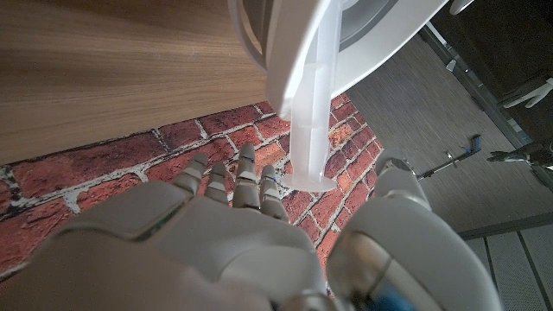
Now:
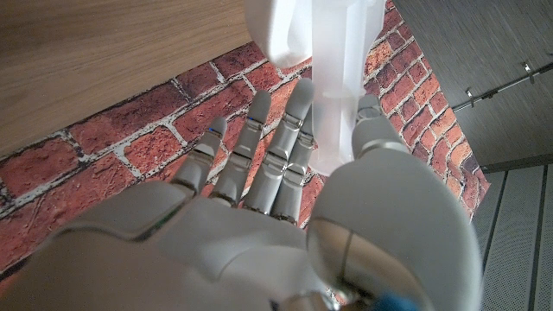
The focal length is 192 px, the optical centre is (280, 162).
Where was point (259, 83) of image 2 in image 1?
[241, 143]
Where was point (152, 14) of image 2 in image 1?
[153, 68]
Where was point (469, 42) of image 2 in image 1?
[405, 133]
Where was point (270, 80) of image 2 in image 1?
[251, 141]
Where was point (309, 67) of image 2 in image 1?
[286, 135]
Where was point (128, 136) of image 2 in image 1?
[88, 181]
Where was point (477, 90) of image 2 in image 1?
[418, 170]
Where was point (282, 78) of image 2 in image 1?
[262, 140]
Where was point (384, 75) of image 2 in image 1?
[348, 149]
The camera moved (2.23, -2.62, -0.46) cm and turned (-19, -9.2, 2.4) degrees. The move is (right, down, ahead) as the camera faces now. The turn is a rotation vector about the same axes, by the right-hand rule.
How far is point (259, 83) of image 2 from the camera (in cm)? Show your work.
Match in image 1: (241, 143)
Lens distortion: small, but non-square pixels can throw off triangulation
Depth by eye ≈ 46.9 cm
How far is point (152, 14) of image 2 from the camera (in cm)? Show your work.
Match in image 1: (153, 68)
Lens distortion: small, but non-square pixels can throw off triangulation
Depth by eye ≈ 26.2 cm
